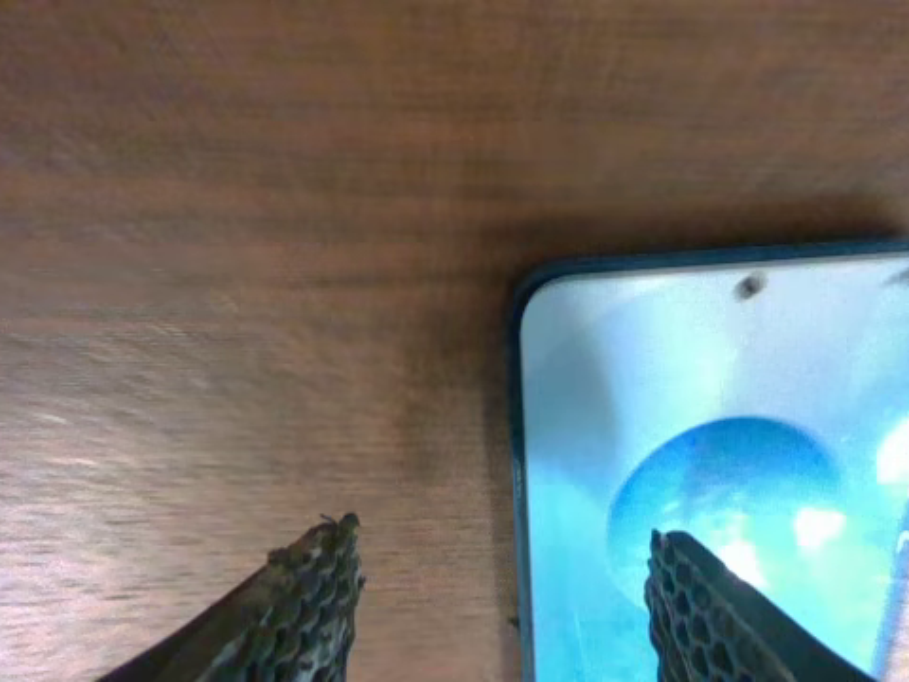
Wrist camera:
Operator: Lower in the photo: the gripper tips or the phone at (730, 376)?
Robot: the gripper tips
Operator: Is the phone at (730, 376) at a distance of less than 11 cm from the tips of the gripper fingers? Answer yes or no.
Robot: yes
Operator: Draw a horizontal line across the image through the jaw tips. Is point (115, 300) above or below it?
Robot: above
